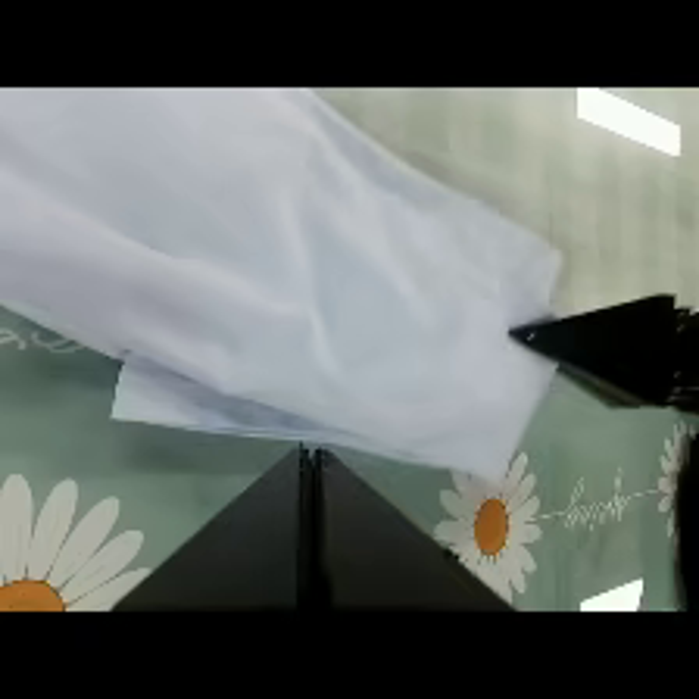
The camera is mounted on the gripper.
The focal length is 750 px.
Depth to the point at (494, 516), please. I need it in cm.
about 49.8 centimeters
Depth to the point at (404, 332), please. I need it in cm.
about 42.2 centimeters
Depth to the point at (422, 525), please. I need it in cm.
about 45.0 centimeters
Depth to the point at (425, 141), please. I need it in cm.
about 46.7 centimeters
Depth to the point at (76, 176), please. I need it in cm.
about 30.8 centimeters
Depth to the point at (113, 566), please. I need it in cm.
about 31.7 centimeters
